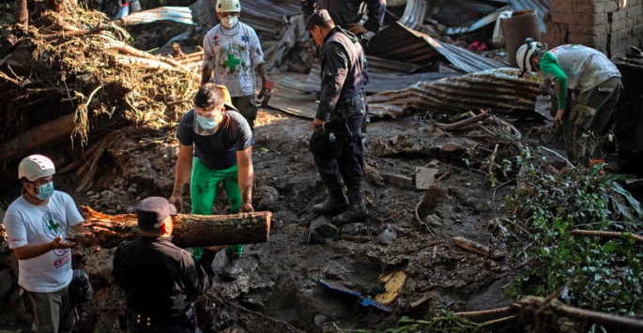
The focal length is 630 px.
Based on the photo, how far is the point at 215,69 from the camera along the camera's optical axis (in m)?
6.92

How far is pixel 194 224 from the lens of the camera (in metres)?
4.75

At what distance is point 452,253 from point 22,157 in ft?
18.4

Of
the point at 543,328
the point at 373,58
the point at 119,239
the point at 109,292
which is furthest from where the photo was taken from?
the point at 373,58

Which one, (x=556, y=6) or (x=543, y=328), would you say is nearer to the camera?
(x=543, y=328)

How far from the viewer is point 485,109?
8.41 m

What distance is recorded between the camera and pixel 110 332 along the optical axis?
5645 millimetres

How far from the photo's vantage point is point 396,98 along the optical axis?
9.12 m

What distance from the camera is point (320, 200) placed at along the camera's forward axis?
6676 mm

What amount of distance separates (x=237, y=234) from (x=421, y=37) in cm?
710

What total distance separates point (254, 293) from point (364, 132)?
273cm

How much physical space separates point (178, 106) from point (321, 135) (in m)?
3.06

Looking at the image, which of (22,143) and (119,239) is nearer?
(119,239)

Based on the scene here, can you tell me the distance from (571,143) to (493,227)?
6.83 feet

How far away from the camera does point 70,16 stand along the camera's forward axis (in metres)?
8.16

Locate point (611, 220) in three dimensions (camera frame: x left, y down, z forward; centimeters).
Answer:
(-240, 45, 526)

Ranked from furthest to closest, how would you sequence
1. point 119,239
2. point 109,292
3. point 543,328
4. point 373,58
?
point 373,58
point 109,292
point 119,239
point 543,328

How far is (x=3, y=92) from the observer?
7.75 metres

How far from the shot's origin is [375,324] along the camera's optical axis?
5008 mm

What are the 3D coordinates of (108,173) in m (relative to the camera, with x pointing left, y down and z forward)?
(2.66, 0.08, 7.93)

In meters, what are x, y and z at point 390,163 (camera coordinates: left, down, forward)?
(-0.78, -0.03, 7.21)

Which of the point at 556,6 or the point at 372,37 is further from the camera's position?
the point at 372,37

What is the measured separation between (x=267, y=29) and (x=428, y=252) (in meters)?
9.81
